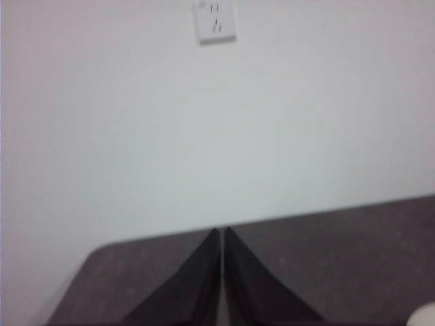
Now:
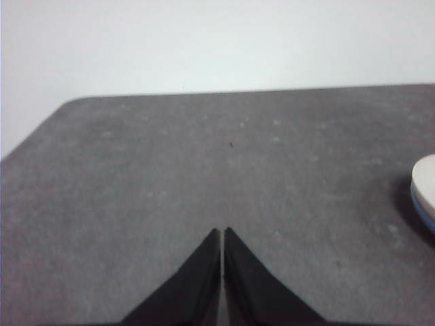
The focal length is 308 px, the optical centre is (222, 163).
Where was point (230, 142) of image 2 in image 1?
hidden
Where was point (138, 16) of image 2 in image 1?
[154, 174]
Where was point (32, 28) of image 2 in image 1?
[65, 193]
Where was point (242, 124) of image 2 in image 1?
hidden
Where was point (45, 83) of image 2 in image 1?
[74, 236]
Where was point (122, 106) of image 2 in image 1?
[142, 252]
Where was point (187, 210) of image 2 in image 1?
out of view
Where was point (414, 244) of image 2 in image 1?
out of view
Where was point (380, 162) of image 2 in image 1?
[379, 307]
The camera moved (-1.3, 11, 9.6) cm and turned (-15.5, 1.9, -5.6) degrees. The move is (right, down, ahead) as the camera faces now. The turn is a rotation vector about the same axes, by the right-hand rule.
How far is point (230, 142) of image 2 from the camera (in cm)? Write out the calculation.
In image 1: hidden, so can't triangulate
Depth ~ 49.8 cm
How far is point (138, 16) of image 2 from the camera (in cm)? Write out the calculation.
In image 1: (154, 174)
Lens distortion: small
Without the rotation = (154, 174) rotated by (15.5, -1.9, 5.6) degrees = (144, 82)
Disparity in y = 82 - 16 = 66 px
Pixels from centre = 82 - 163 = -81 px
Depth = (focal length * move down - pixels from centre * move ahead) / disparity = (308 * 11 - (-81) * 9.6) / 66 = (3388 - (-777.6)) / 66 = 4165.6 / 66 = 63.1 cm
